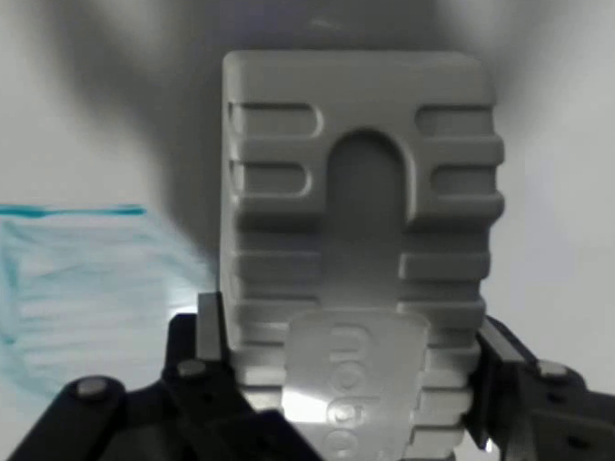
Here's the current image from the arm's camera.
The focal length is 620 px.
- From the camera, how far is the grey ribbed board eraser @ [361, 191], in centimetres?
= 13.4
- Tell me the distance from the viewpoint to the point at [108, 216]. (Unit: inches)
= 7.1
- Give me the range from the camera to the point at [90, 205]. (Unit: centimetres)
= 17.7
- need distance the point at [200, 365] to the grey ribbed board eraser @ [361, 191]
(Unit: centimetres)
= 4.9
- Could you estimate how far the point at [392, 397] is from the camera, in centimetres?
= 14.5
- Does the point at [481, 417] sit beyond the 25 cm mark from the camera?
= no
